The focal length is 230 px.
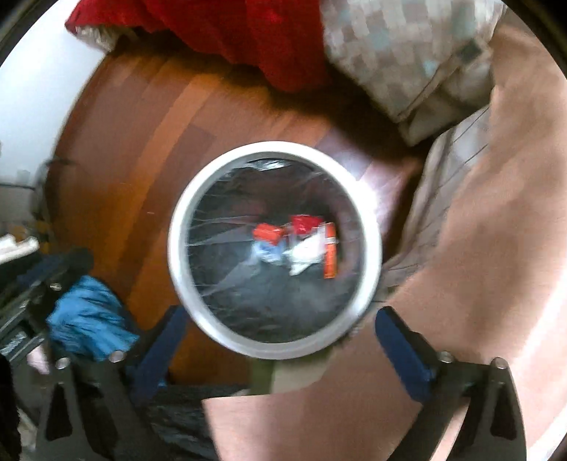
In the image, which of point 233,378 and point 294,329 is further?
point 233,378

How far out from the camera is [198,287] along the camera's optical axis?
0.288 metres

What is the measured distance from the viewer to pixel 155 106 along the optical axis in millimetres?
624

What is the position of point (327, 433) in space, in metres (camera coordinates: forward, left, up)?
(0.113, -0.033, -0.145)

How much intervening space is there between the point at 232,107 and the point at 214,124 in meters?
0.068

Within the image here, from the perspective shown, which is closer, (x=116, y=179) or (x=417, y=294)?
(x=417, y=294)

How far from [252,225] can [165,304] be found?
40.4 centimetres

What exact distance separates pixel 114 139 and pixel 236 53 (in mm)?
619

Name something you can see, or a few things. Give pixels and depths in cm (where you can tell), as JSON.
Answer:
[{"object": "pink-brown cover", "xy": [503, 250]}, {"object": "carton", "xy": [268, 240], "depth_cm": 44.4}]

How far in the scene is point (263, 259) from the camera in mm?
488

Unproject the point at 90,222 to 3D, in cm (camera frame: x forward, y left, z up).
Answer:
(69.3, 80.4, 4.8)

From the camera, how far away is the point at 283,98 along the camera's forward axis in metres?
0.525

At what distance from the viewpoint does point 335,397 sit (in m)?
0.141

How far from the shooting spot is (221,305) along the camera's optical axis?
0.299 m

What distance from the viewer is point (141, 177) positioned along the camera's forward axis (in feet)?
2.045

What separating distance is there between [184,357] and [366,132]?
0.813 metres

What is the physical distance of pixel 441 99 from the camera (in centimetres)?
24.7

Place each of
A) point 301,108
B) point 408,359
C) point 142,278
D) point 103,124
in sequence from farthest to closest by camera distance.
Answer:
1. point 103,124
2. point 142,278
3. point 301,108
4. point 408,359
